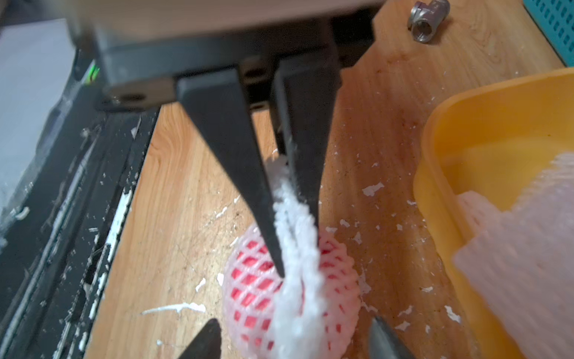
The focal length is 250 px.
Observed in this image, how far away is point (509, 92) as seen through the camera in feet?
0.547

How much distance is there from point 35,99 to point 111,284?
28.4cm

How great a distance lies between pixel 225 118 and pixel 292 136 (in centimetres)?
2.4

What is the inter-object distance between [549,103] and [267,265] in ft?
0.716

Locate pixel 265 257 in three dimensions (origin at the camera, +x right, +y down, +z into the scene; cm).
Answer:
(-1.0, 3.5, 11.8)

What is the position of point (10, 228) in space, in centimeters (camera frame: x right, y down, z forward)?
(-26.6, 4.5, 24.9)

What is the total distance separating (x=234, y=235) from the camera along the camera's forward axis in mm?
206

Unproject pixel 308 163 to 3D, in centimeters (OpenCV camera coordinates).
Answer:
(0.9, -0.6, 9.9)

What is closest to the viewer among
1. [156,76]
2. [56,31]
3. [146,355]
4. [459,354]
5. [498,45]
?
[156,76]

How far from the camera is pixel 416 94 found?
9.39 inches

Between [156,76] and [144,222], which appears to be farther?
[144,222]

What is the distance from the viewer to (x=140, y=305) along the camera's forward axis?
193mm

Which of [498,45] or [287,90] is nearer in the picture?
[287,90]

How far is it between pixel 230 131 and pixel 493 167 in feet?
0.679

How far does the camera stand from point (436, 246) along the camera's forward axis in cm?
17.3

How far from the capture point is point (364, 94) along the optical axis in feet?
0.820

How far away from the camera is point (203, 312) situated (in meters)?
0.183

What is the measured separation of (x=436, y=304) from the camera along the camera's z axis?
0.158 meters

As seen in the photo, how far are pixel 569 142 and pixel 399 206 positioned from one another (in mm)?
133

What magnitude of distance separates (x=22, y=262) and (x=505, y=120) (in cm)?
41.5

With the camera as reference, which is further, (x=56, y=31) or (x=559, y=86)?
(x=56, y=31)

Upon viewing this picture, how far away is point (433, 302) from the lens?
0.158 meters

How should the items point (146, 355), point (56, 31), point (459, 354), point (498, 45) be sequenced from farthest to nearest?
point (56, 31)
point (498, 45)
point (146, 355)
point (459, 354)
